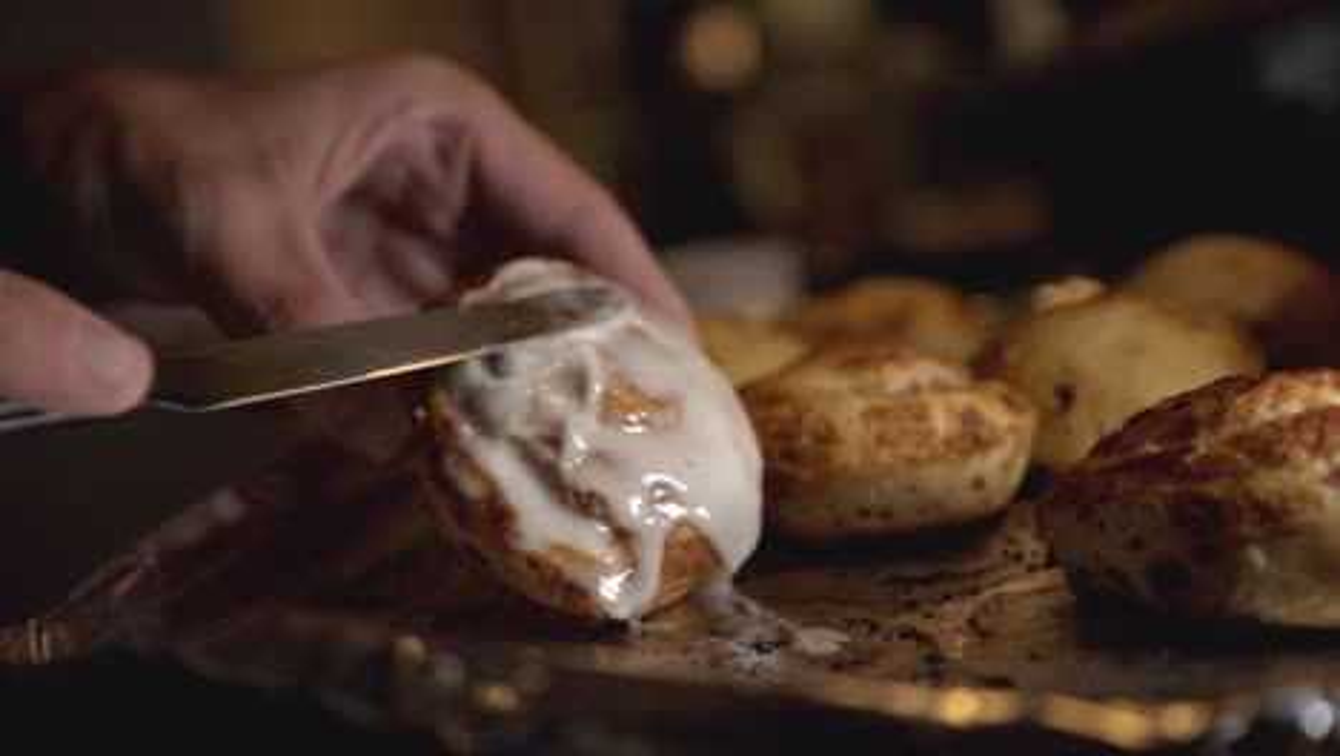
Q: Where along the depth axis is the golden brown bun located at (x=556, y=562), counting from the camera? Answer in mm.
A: 430 mm
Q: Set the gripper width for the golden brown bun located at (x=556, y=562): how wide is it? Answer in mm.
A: 61 mm
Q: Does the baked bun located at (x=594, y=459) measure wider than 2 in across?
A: yes
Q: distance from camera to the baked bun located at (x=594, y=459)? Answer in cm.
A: 43.4 cm
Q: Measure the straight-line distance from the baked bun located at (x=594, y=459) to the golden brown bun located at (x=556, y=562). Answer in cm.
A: 2.2 cm
